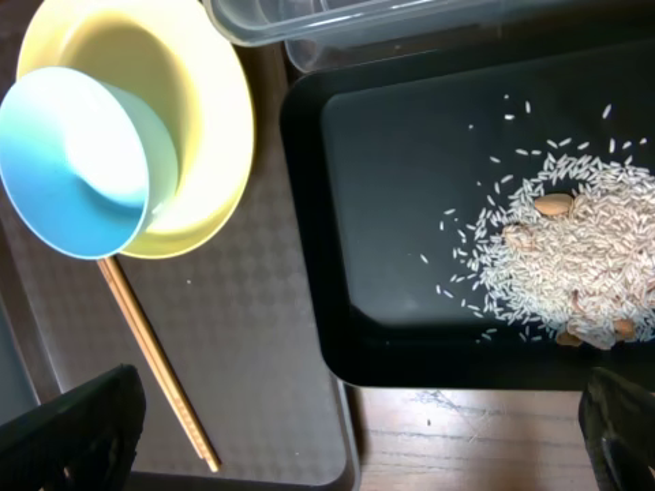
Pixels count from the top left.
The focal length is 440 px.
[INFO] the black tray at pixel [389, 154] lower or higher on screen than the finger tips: higher
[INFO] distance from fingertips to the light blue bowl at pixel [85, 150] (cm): 32.3
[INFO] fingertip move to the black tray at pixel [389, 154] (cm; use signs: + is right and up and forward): [+1.9, +0.8, +19.7]
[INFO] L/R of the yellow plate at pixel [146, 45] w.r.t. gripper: left
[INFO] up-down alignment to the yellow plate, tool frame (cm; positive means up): +7.0
